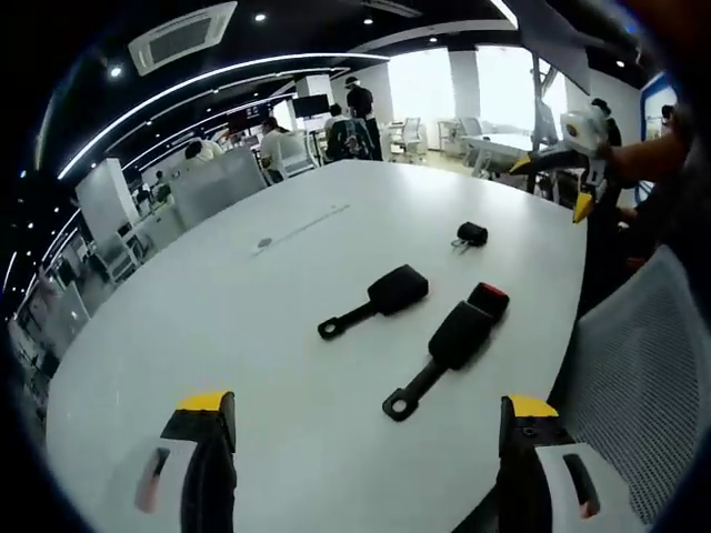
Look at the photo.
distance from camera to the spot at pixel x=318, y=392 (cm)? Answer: 23.4 centimeters
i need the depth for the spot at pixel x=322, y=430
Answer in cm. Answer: 20.2 centimeters
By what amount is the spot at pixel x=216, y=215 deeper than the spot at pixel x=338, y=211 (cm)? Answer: 17.0 centimeters
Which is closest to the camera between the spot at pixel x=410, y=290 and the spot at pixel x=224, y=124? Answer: the spot at pixel x=410, y=290
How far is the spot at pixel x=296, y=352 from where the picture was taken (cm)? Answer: 27.6 centimeters
